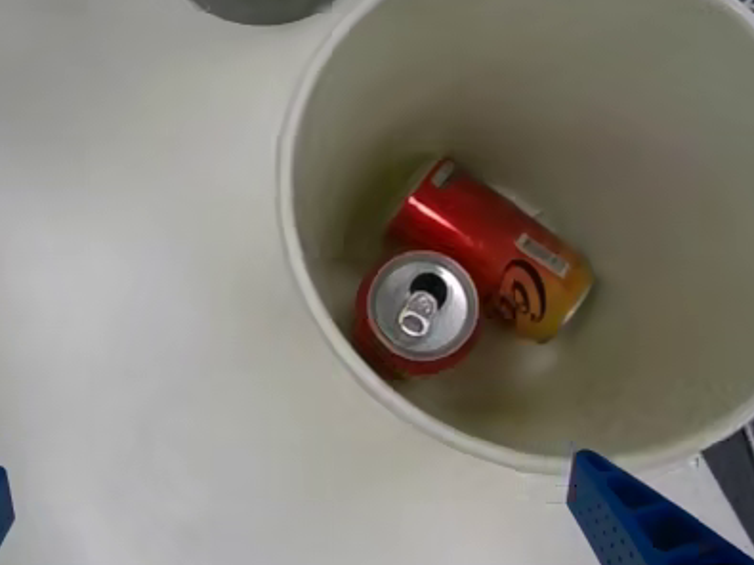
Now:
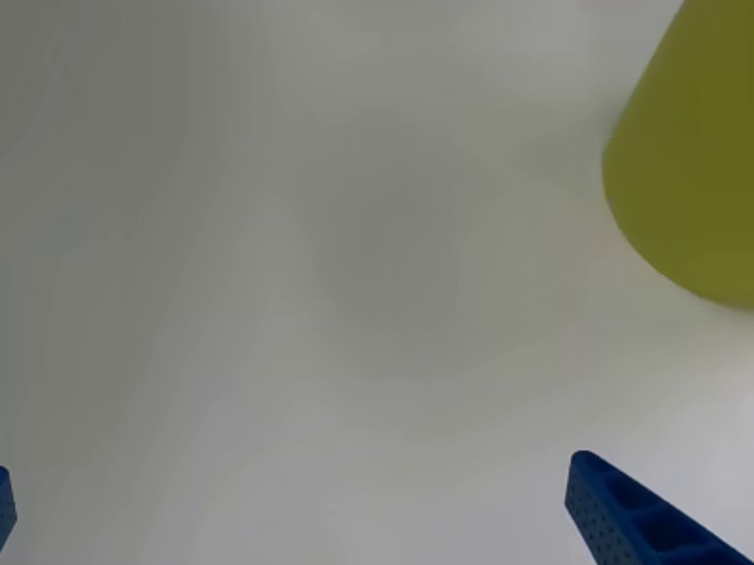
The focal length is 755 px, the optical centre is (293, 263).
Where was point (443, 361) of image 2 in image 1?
[235, 562]
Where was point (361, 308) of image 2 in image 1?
[154, 539]
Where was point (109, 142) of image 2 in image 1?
out of view
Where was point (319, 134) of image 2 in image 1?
[72, 375]
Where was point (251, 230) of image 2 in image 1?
[40, 501]
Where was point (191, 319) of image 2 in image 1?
out of view
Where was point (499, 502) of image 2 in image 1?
out of view
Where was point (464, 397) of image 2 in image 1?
out of view
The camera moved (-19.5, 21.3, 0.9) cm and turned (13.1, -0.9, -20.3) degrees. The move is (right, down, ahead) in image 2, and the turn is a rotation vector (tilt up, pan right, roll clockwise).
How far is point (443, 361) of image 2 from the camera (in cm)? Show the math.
Match in image 1: (235, 562)
Lens distortion: small
Corrected for the turn = (235, 562) rotated by (-13.1, 0.9, 20.3) degrees = (95, 737)
Parallax in y = 737 - 361 = 376 px
Pixels from centre = 737 - 263 = 474 px
Depth = (focal length × move down - pixels from centre × move ahead) / parallax = (755 × 21.3 - 474 × 0.9) / 376 = (16081.5 - 426.6) / 376 = 15654.9 / 376 = 41.6 cm
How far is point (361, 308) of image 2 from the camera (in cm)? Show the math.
Match in image 1: (154, 539)
Lens distortion: small
Corrected for the turn = (154, 539) rotated by (-13.1, 0.9, 20.3) degrees = (23, 677)
Parallax in y = 677 - 308 = 369 px
Pixels from centre = 677 - 263 = 414 px
Depth = (focal length × move down - pixels from centre × move ahead) / parallax = (755 × 21.3 - 414 × 0.9) / 369 = (16081.5 - 372.6) / 369 = 15708.9 / 369 = 42.6 cm
